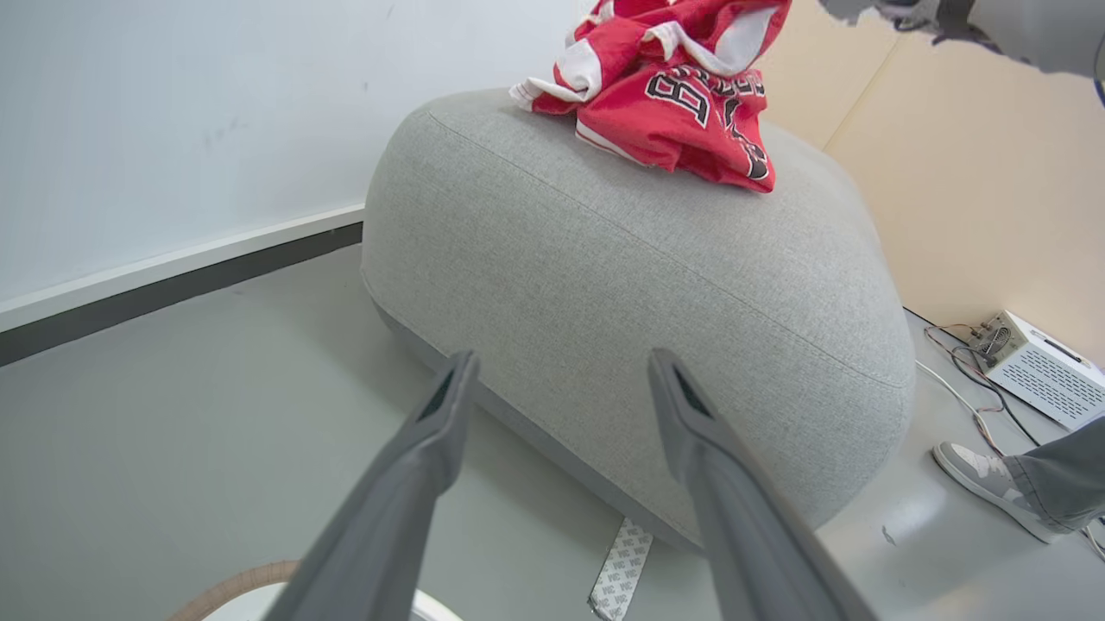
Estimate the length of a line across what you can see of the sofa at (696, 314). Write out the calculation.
Physical size ~ 50.8 cm
Endpoints: (426, 104), (885, 462)
Size in the image = sqrt((885 - 426)**2 + (462 - 104)**2) = 582 px
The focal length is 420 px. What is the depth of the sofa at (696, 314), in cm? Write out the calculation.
Distance = focal length * physical size / size in the image = 420 * 50.8 / 582 = 36.7 cm
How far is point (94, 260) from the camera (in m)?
0.42
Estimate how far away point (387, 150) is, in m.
0.42
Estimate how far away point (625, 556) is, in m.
0.47
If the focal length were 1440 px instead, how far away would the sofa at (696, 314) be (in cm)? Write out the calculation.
Distance = focal length * physical size / size in the image = 1440 * 50.8 / 582 = 125.7 cm
